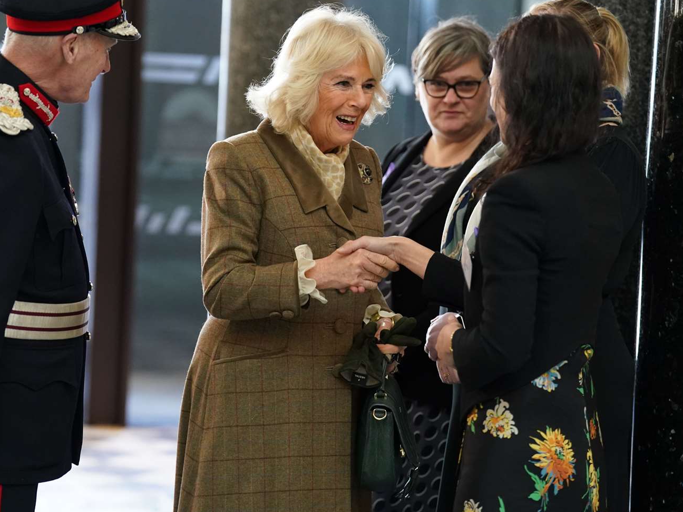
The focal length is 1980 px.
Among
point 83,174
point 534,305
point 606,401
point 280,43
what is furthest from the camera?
point 83,174

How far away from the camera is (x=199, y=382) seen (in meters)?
4.89

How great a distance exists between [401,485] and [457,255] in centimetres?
75

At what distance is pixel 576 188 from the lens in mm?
3969

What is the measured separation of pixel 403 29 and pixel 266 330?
7.20 m

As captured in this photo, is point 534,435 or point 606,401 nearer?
point 534,435

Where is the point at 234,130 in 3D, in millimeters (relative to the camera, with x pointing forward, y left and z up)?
(8085, 437, 514)

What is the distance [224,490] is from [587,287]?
1.18m

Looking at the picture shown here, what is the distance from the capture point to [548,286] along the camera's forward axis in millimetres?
3935

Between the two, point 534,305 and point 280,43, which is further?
point 280,43

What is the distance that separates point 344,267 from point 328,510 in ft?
2.05

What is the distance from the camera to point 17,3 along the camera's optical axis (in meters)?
4.17

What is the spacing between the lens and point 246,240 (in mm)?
4722

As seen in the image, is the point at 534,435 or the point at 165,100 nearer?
the point at 534,435

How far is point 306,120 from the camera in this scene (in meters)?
5.06

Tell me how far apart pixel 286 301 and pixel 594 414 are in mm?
757

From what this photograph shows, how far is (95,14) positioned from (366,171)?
4.01 ft

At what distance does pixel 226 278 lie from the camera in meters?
4.58

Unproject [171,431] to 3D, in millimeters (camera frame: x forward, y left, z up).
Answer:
(11977, 1034, -1062)

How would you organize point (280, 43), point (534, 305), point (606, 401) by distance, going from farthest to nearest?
point (280, 43), point (606, 401), point (534, 305)

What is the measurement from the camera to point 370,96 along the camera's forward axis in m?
5.17

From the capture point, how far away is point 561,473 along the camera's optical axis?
4.00 metres

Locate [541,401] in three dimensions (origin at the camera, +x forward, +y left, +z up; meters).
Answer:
(4.05, -0.41, -0.30)
